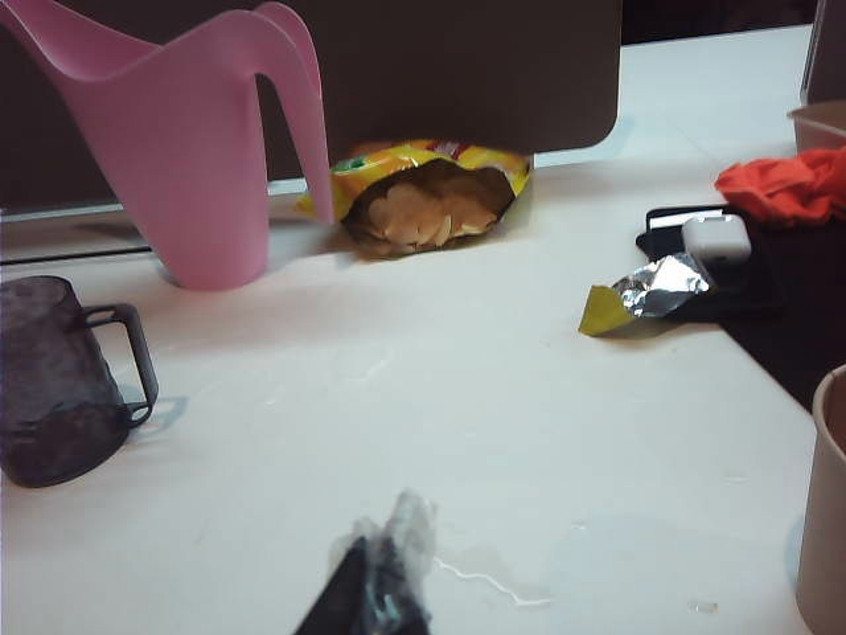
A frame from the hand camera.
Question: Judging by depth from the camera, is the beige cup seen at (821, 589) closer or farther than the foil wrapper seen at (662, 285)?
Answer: Closer.

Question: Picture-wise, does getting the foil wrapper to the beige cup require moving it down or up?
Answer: Down.

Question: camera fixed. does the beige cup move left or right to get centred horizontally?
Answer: Left.

